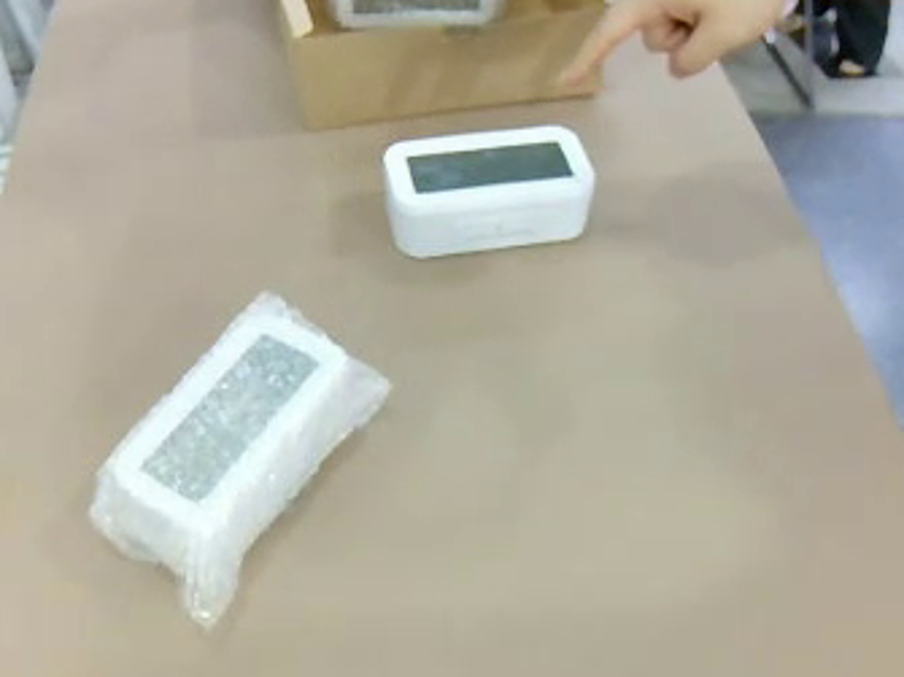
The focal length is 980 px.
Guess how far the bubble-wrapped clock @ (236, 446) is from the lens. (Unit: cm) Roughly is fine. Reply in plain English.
From the viewpoint of this photo, the bubble-wrapped clock @ (236, 446) is 50 centimeters away.
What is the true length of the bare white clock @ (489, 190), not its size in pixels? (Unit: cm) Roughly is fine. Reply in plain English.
The length of the bare white clock @ (489, 190) is about 14 centimeters.
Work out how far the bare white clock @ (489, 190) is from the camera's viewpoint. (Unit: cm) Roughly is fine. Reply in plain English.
The bare white clock @ (489, 190) has a depth from the camera of 63 centimeters.
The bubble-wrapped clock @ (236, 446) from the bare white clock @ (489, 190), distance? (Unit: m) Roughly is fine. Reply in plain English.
From the bubble-wrapped clock @ (236, 446) to the bare white clock @ (489, 190) it is 0.25 meters.
